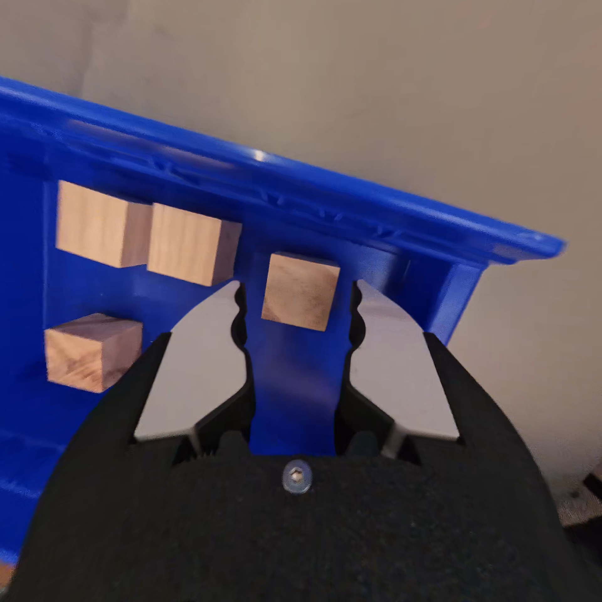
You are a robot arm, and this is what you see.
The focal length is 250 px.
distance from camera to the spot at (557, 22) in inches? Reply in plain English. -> The camera's distance to the spot at (557, 22) comes out to 5.3 inches.
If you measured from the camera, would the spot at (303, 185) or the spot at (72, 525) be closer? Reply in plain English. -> When the spot at (303, 185) and the spot at (72, 525) are compared by distance to the camera, the closer is the spot at (72, 525).
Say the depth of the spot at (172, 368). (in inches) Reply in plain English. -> Relative to the camera, the spot at (172, 368) sits at a depth of 3.0 inches.
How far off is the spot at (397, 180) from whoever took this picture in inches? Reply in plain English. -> The z-distance from the camera to the spot at (397, 180) is 6.4 inches.
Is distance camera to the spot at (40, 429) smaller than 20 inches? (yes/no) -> yes
